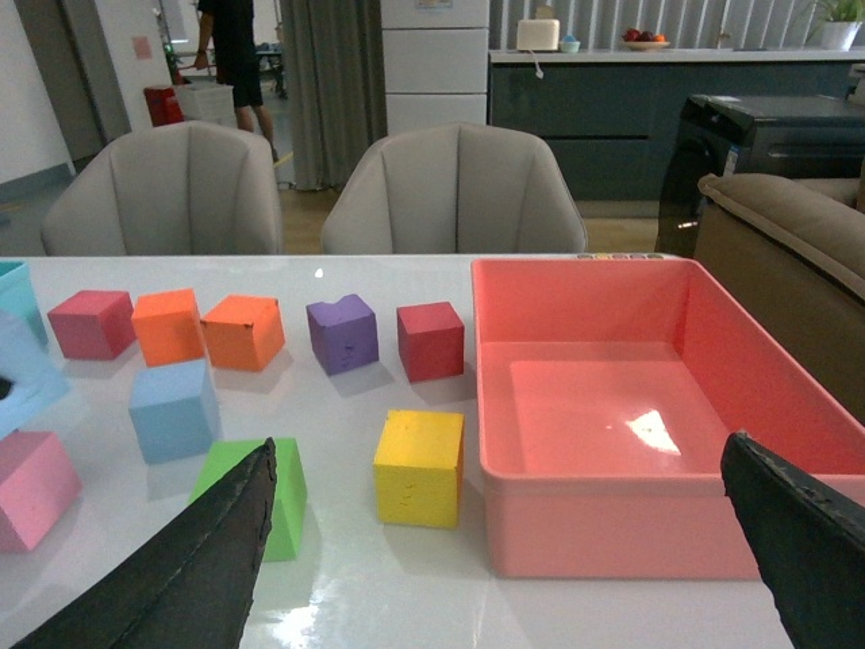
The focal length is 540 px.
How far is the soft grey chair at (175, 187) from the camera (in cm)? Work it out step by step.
True size ≈ 42.3 cm
Opposite edges: (67, 189), (275, 187)
Size in pixels = √((275 - 67)² + (189 - 187)²) = 208 px
Distance from the camera = focal length × true size / size in pixels = 540 × 42.3 / 208 = 109.8 cm
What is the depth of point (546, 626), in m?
0.336
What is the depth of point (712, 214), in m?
1.591
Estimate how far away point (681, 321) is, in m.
0.593
